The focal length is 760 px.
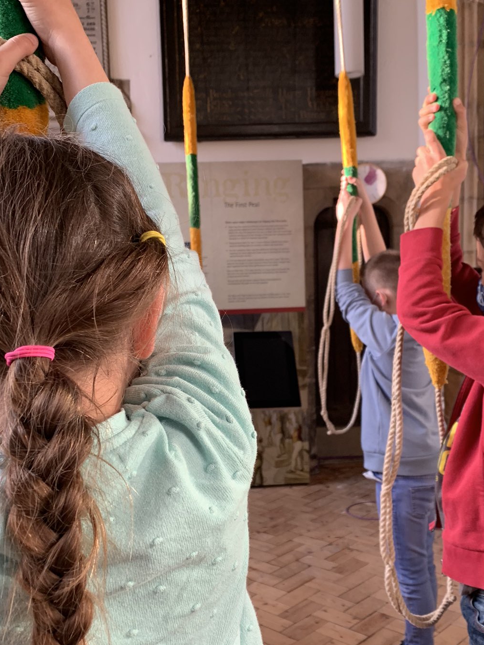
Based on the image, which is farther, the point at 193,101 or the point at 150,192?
the point at 193,101

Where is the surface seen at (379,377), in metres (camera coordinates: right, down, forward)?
(0.41, 0.17, 2.27)

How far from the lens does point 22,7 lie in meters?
0.80

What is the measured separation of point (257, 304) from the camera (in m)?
4.67

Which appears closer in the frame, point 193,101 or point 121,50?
point 193,101

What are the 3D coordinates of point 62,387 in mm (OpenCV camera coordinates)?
(-128, 46, 541)

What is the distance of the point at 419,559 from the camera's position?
2172 millimetres

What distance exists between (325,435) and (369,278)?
2.67 meters

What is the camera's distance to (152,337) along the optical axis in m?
0.70

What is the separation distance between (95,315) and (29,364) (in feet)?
0.24

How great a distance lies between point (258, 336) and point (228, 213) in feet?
2.55

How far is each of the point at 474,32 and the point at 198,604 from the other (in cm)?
391

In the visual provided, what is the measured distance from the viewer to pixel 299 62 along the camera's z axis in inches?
186

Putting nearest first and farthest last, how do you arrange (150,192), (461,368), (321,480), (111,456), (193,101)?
(111,456) → (150,192) → (461,368) → (193,101) → (321,480)

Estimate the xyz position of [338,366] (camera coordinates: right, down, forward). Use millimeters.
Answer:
(632, 286, 4917)

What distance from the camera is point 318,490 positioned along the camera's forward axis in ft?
14.4

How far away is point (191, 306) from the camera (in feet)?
2.53

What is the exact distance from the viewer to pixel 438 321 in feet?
3.91

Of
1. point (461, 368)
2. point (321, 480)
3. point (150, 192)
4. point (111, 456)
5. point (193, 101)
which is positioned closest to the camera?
point (111, 456)

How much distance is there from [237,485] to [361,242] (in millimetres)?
1916

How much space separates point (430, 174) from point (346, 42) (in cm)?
234

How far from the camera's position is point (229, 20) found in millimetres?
4685

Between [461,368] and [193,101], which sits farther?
[193,101]
